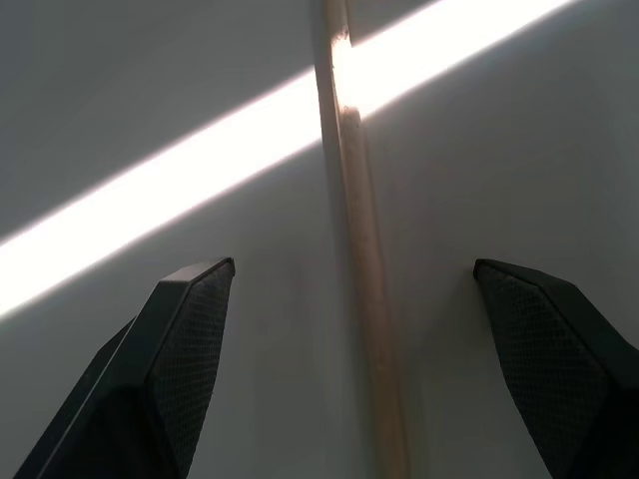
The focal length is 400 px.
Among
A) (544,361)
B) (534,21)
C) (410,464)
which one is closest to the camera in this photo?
(544,361)

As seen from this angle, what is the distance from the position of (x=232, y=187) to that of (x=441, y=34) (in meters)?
0.084

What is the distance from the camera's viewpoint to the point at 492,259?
0.100 m

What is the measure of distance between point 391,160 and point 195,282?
2.69 inches

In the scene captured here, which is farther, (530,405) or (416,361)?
(416,361)

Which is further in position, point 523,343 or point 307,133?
point 307,133

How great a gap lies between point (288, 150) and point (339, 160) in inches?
0.70

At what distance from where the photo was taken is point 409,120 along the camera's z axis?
119 mm

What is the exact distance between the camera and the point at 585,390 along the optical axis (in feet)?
0.202

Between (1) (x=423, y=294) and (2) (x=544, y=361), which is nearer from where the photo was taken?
(2) (x=544, y=361)

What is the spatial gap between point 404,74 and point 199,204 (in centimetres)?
7.8

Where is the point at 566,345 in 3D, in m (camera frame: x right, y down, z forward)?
(0.042, 0.017, 0.066)

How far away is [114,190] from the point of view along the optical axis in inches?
5.48

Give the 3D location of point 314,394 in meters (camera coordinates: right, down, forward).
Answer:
(-0.001, 0.040, 0.103)

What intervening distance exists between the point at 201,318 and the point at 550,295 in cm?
6.6

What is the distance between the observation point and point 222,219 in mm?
125

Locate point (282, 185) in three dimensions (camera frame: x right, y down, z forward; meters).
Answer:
(-0.011, -0.018, 0.123)

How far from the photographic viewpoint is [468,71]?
0.392 feet

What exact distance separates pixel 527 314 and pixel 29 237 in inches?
6.36

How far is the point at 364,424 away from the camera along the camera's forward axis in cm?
10.0

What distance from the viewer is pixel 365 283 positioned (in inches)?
4.26

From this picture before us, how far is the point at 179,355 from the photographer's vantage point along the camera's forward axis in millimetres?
66

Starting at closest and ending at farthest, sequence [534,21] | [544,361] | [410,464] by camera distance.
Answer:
1. [544,361]
2. [410,464]
3. [534,21]
